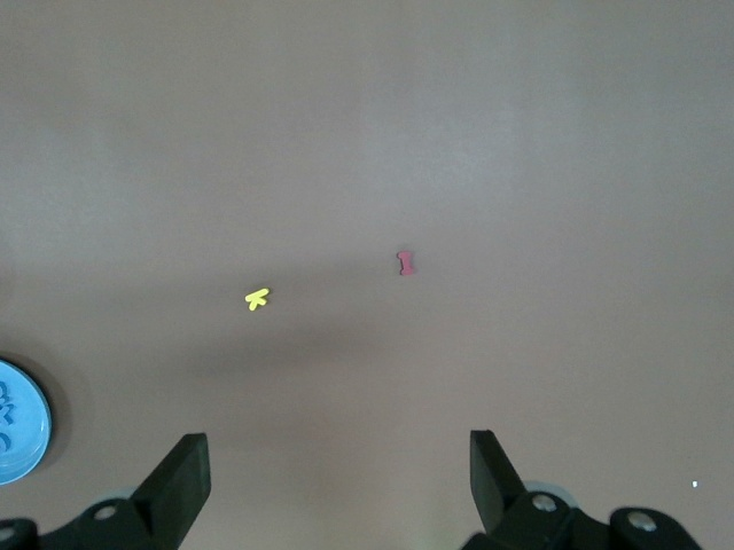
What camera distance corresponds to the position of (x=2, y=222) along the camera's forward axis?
60.7 cm

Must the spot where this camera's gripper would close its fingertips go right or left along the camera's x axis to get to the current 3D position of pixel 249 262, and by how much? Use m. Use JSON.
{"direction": "left", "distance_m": 0.153}

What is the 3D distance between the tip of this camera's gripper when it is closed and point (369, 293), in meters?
0.446

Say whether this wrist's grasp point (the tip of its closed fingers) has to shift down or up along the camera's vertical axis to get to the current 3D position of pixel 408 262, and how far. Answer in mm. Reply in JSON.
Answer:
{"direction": "up", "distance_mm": 78}

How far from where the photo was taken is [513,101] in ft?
1.843

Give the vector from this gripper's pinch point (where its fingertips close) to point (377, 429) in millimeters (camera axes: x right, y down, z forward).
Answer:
(23, 160, 475)

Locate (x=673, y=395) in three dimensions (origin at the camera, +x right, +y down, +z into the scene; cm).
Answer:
(42.8, 16.8, 61.8)

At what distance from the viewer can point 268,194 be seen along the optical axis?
0.591m

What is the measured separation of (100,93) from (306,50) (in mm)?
277

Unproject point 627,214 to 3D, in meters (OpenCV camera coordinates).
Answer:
(0.340, -0.082, 0.580)

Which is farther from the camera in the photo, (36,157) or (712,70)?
(36,157)

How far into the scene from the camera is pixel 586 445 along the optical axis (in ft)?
2.078

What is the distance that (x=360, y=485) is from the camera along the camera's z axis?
65.4cm

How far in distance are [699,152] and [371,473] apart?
24.48 inches

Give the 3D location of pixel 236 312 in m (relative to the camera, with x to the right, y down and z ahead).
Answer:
(-0.185, 0.049, 0.618)

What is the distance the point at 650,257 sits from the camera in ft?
1.930

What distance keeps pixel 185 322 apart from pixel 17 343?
0.824 feet

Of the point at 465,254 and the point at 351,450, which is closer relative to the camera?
the point at 465,254

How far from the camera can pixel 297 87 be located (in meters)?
0.568

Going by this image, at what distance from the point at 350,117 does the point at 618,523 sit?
548 millimetres

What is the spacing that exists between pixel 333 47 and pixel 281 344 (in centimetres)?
39.8

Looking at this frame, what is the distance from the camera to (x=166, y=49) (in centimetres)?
56.4

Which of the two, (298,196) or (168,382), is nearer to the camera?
(298,196)

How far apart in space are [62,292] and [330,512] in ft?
1.650

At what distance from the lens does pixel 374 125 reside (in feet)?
1.880
